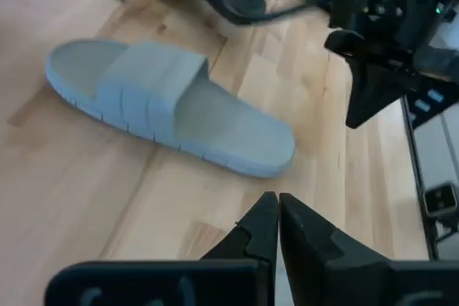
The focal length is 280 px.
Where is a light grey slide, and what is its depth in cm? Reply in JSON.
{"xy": [167, 107], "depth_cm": 25.1}
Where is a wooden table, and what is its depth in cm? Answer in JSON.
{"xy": [55, 212], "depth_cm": 21.4}
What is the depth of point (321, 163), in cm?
37.5
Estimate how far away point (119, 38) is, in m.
0.33
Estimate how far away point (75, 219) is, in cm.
21.7
